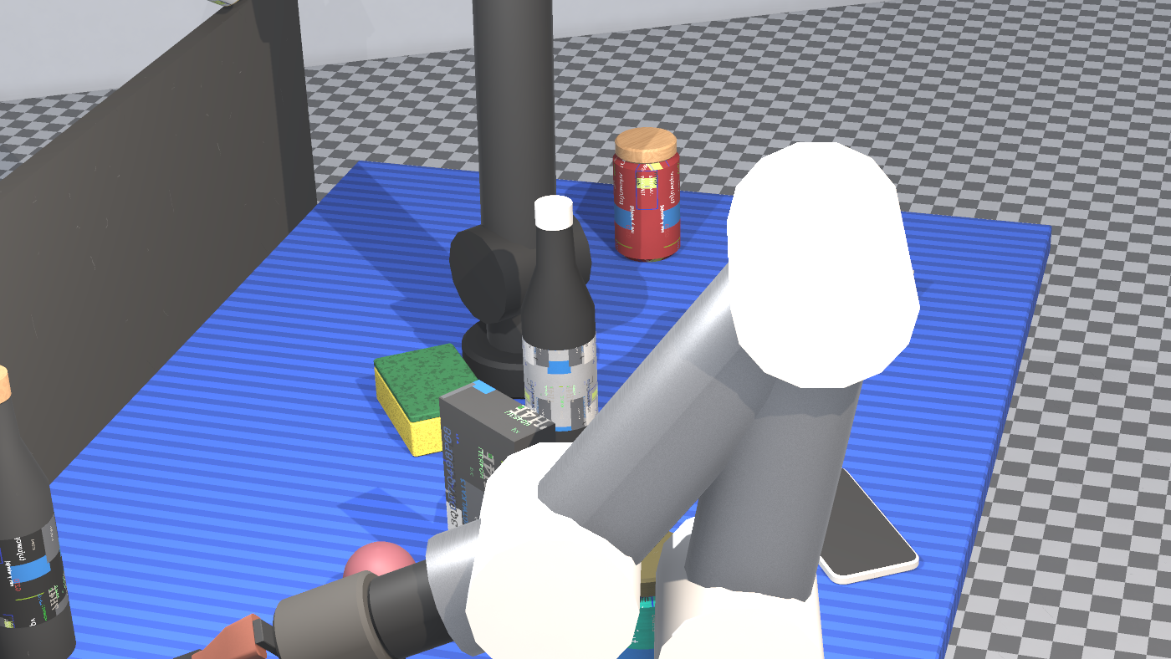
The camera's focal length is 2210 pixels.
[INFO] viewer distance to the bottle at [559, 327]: 1.76 metres
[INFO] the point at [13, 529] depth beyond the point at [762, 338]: 0.33 metres
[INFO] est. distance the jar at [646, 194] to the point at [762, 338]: 0.93 metres
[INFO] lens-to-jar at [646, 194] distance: 2.13 metres
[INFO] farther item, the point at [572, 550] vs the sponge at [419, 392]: the sponge at [419, 392]
